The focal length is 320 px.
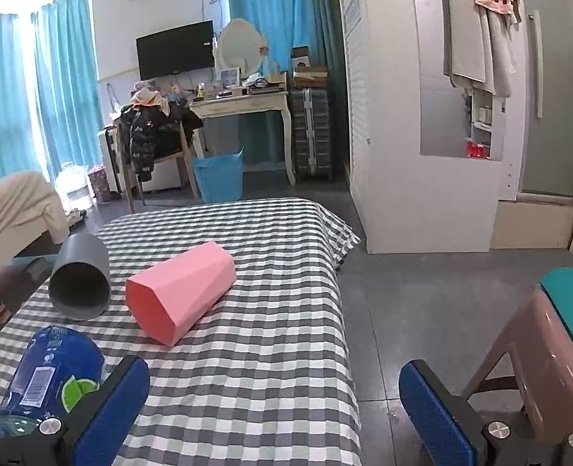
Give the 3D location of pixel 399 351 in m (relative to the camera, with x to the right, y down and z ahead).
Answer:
(0.334, 0.339, 0.862)

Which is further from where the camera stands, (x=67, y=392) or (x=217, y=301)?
(x=217, y=301)

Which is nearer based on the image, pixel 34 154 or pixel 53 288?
pixel 53 288

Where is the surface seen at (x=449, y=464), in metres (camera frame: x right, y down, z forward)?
(0.044, 0.059, 0.061)

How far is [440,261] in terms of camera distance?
1.284 metres

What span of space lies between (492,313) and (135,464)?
115.6 centimetres

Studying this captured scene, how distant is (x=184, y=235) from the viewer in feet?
1.518

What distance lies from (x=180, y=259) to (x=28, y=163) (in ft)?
12.196

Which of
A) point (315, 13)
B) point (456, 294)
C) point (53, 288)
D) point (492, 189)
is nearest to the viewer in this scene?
point (53, 288)

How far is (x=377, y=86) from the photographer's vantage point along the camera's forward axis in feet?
3.553

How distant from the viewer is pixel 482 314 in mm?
951

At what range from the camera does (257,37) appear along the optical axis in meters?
2.284

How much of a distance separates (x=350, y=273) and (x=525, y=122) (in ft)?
3.490

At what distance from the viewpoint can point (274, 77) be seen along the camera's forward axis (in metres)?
2.292

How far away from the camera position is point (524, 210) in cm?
123.7

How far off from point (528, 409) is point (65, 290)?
22.39 inches

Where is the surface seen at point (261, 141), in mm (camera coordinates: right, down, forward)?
(-204, -782, 2680)

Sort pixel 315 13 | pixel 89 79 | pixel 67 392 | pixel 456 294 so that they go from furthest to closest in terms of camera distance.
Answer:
pixel 89 79, pixel 315 13, pixel 456 294, pixel 67 392

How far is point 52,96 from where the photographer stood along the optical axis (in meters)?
2.686

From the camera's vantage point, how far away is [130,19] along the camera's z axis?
228.1 centimetres

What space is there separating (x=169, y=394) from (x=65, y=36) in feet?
12.853

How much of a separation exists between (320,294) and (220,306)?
0.315 feet

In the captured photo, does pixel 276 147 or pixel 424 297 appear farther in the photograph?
pixel 276 147
